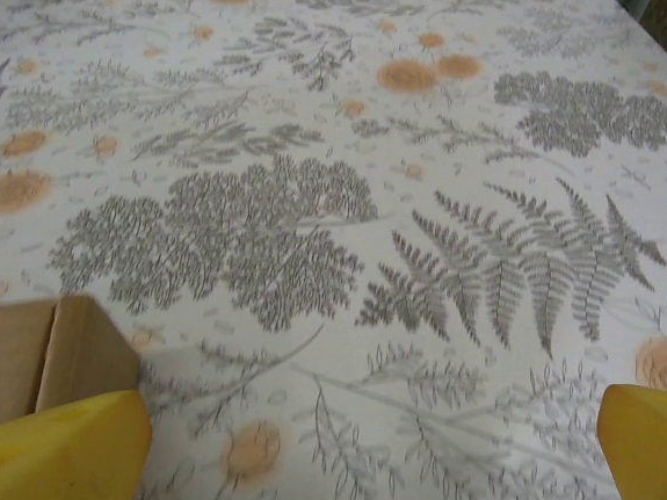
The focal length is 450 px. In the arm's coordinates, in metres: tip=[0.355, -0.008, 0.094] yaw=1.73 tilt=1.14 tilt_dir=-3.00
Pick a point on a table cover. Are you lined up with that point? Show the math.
Table cover: at (384, 216)
Spot straight below the gripper: (363, 494)
Error right in the picture ≈ 0.011 m
Error up in the picture ≈ 0.127 m
Picture right, in the arm's axes = (cos(yaw), sin(yaw)) = (cos(1.73), sin(1.73)) = (-0.159, 0.987)
Picture up, in the arm's axes = (-sin(yaw), cos(yaw)) = (-0.987, -0.159)
Move = error right × picture right + error up × picture up = 0.011 × (-0.159, 0.987) + 0.127 × (-0.987, -0.159) = (-0.127, -0.009) m
New position = tip + move = (0.355, -0.008) + (-0.127, -0.009) = (0.228, -0.017) m
Distance to move = √((-0.127)² + (-0.009)²) = 0.127 m
Lined up (within 0.02 m)? 0.127 ≥ 0.02, so no
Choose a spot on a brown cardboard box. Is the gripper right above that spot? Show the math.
Brown cardboard box: at (62, 353)
Spot straight below the gripper: (363, 494)
Error right in the picture ≈ -0.087 m
Error up in the picture ≈ 0.025 m
Picture right, in the arm's axes = (cos(yaw), sin(yaw)) = (cos(1.73), sin(1.73)) = (-0.159, 0.987)
Picture up, in the arm's axes = (-sin(yaw), cos(yaw)) = (-0.987, -0.159)
Move = error right × picture right + error up × picture up = -0.087 × (-0.159, 0.987) + 0.025 × (-0.987, -0.159) = (-0.011, -0.090) m
New position = tip + move = (0.355, -0.008) + (-0.011, -0.090) = (0.344, -0.098) m
Distance to move = √((-0.011)² + (-0.090)²) = 0.091 m
Lined up (within 0.02 m)? 0.091 ≥ 0.02, so no
